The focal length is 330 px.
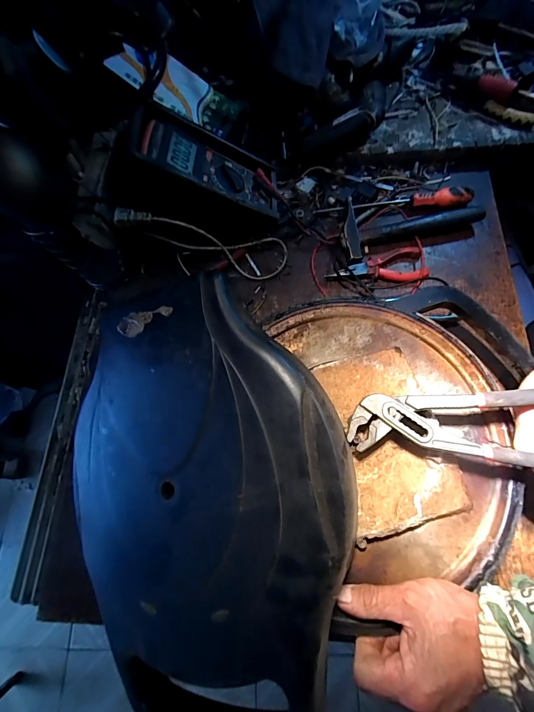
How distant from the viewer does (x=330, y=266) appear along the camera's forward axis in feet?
1.576

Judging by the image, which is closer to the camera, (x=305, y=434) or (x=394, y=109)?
(x=305, y=434)

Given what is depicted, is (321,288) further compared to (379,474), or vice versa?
(321,288)

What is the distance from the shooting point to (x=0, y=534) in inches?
44.83

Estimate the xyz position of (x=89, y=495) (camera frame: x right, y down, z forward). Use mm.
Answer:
(-184, 144, 340)

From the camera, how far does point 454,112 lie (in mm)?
526

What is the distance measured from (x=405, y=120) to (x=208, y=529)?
65.2 cm

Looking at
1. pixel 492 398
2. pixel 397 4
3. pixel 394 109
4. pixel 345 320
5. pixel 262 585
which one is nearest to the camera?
pixel 262 585

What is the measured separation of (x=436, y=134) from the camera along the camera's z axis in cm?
51.7

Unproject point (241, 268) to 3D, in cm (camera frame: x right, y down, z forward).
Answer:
(-3.8, -12.9, 47.9)

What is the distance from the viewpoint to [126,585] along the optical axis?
301 mm

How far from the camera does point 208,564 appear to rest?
0.880 feet

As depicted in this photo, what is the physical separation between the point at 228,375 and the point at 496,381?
0.356 m

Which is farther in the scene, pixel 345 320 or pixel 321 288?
pixel 321 288

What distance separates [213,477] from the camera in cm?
27.6

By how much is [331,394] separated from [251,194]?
30.6cm

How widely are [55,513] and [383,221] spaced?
599 millimetres

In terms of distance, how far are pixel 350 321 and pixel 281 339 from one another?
0.079 metres

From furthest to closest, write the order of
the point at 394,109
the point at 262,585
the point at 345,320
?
the point at 394,109, the point at 345,320, the point at 262,585

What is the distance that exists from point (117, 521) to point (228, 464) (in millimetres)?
135

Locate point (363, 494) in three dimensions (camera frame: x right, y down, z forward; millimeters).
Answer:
(90, 129, 302)

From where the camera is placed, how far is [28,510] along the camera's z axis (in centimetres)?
115.1

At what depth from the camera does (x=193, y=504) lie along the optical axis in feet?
0.920
